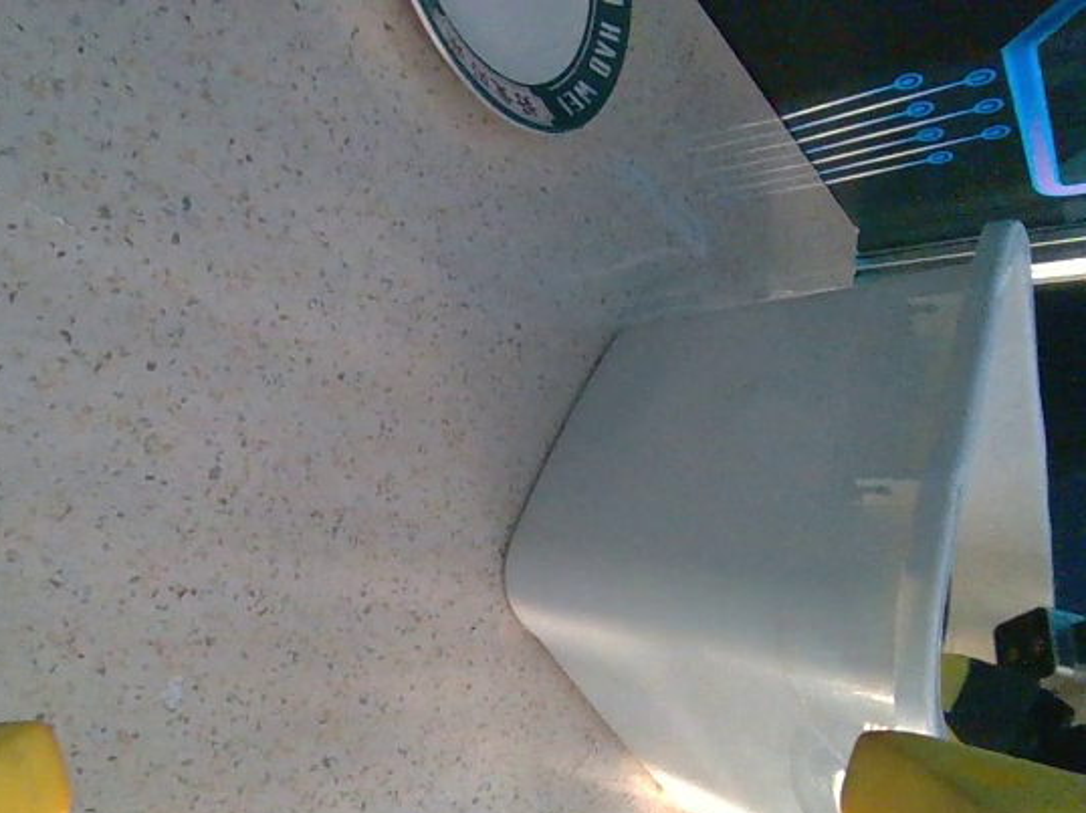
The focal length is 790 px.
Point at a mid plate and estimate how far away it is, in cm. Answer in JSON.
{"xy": [529, 43], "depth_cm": 35.8}
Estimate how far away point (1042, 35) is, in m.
0.484
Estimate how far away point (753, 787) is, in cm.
37.4
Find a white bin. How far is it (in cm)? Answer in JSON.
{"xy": [766, 586], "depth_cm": 27.0}
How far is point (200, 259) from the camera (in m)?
0.245
